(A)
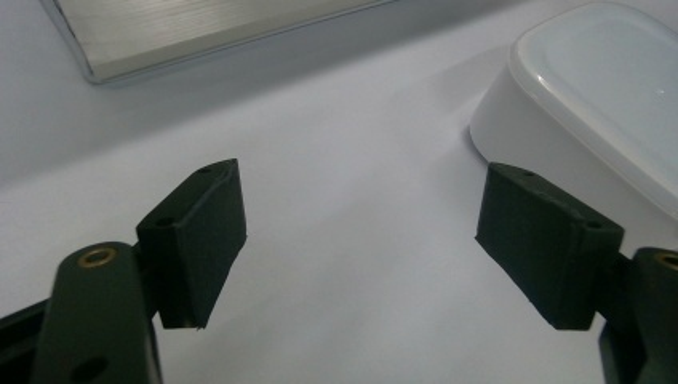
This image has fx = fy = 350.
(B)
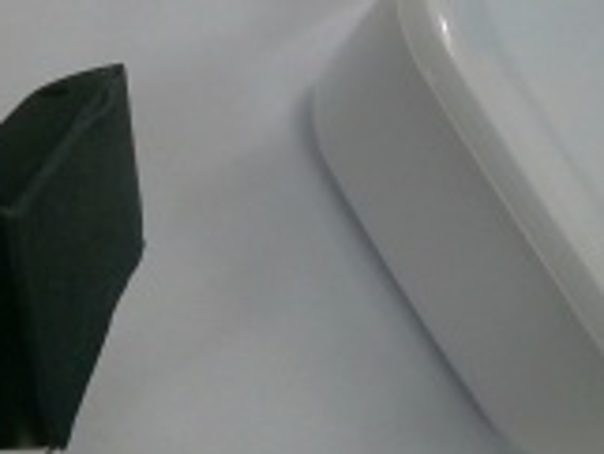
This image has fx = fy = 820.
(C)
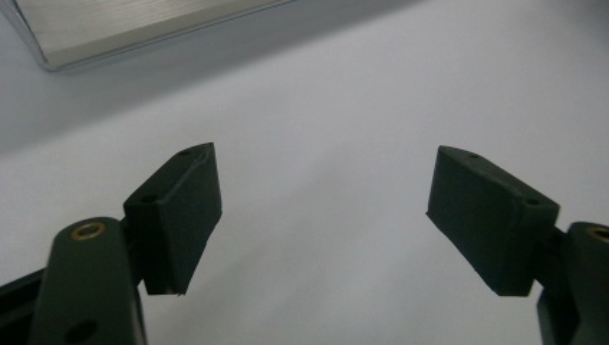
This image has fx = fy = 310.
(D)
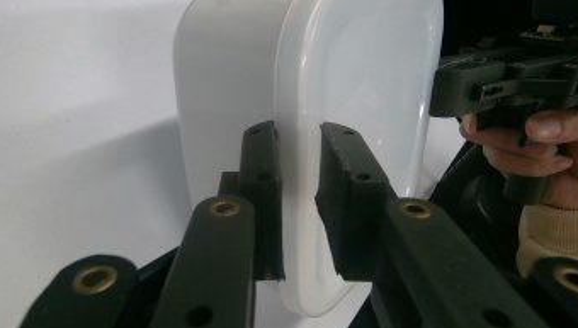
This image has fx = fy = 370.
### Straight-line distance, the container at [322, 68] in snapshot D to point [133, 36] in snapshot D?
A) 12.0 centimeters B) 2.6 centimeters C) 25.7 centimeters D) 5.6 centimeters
A

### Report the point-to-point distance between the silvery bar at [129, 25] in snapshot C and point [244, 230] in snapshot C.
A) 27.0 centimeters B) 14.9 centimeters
B

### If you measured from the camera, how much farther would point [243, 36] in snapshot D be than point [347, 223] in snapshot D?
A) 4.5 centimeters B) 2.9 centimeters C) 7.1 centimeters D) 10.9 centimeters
A

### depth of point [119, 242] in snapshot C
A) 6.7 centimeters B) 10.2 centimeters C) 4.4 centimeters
A

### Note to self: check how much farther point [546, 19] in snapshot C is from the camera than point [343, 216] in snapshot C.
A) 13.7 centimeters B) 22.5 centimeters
A

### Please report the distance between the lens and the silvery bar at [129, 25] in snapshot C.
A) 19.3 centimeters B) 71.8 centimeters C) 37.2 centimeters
A

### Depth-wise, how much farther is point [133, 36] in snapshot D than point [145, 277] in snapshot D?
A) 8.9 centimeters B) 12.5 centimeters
B

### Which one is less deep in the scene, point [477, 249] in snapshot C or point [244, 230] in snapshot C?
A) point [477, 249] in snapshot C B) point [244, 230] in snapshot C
A

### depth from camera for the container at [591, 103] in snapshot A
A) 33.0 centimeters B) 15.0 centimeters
B

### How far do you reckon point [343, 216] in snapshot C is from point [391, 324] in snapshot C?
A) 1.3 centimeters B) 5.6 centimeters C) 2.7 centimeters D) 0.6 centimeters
B

